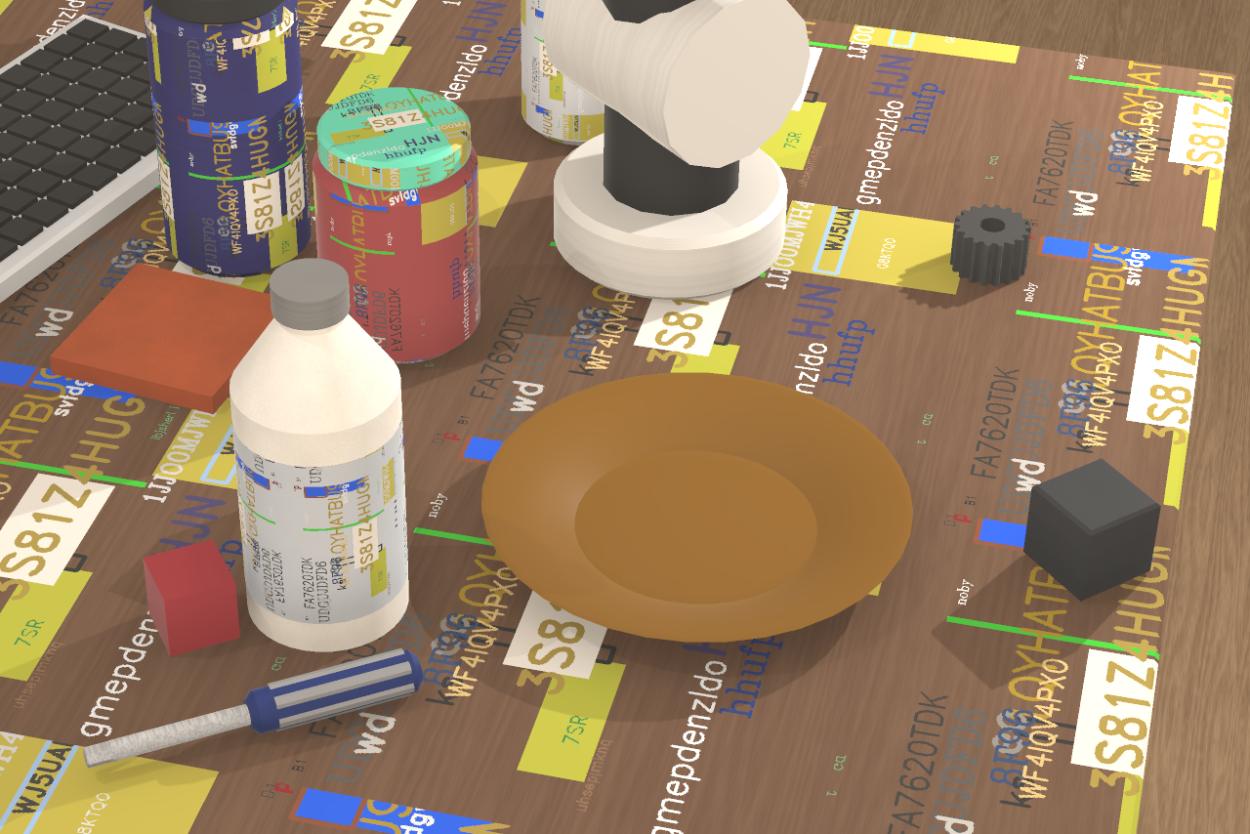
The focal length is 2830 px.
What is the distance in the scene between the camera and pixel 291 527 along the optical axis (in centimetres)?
110.7

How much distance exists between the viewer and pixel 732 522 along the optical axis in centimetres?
120.9

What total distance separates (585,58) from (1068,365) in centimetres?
26.6

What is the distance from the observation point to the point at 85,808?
107.1 cm

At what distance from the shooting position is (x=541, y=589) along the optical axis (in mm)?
1150

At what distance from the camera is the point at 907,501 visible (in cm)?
120.0

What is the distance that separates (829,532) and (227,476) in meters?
0.264

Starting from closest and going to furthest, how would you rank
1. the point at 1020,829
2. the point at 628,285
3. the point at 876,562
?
the point at 1020,829, the point at 876,562, the point at 628,285

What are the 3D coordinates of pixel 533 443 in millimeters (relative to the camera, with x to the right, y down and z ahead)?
(-40, 12, 1232)

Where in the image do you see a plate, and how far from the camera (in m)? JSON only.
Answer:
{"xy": [696, 507], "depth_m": 1.217}

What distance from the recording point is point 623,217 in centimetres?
134.2

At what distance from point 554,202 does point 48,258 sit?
0.244 meters

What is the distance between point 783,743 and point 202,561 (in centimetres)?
24.6

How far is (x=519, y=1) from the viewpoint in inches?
62.27

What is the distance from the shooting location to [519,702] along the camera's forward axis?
1.122 m

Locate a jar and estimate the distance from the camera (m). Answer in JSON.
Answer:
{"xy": [401, 217], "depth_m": 1.249}

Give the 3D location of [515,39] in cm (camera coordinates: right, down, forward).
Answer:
(-6.0, -20.7, 154.7)

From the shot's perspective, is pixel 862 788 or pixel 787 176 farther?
pixel 787 176

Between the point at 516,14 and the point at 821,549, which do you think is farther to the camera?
the point at 516,14
